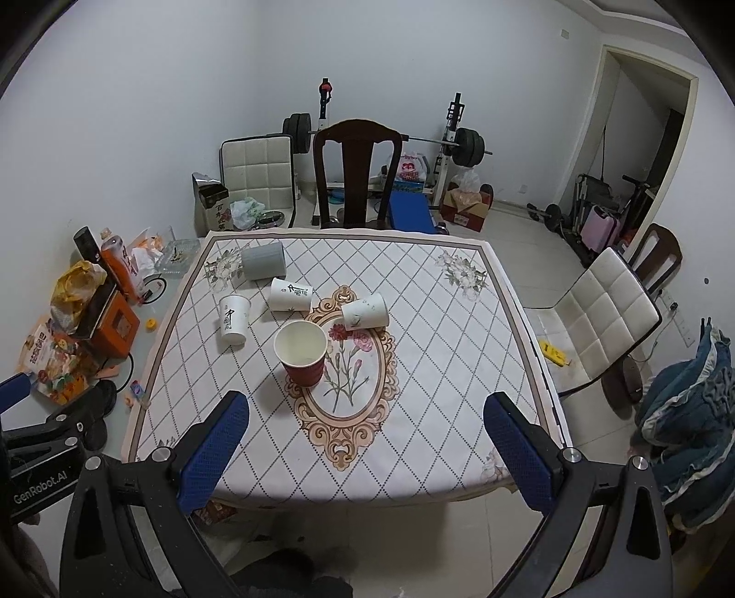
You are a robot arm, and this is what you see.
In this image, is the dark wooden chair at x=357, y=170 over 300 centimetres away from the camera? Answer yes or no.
no
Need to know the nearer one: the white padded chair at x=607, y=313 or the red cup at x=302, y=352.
the red cup
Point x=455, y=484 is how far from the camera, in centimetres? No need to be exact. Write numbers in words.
forty-two centimetres
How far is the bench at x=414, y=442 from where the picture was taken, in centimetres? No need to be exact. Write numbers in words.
forty-seven centimetres
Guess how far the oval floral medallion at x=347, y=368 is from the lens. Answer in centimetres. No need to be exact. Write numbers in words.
fifty-six centimetres
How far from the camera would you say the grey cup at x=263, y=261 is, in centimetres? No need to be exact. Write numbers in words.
sixty-four centimetres
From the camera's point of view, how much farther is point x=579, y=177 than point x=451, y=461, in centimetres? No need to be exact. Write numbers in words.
one hundred seventy-five centimetres
